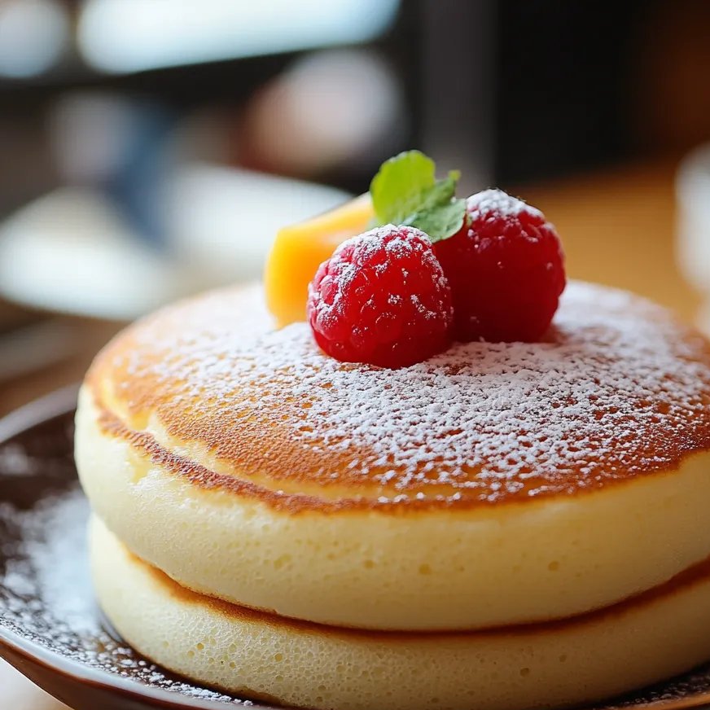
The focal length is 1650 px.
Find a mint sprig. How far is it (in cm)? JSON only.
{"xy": [417, 196], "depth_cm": 27.3}
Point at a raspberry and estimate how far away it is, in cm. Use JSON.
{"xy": [502, 270], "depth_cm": 26.4}
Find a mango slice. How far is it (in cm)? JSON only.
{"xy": [308, 255], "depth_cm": 27.4}
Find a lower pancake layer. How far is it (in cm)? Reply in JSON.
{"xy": [430, 657], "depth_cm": 23.7}
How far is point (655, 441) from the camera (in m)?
0.248
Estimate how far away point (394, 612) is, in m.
0.234
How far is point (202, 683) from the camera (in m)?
0.247
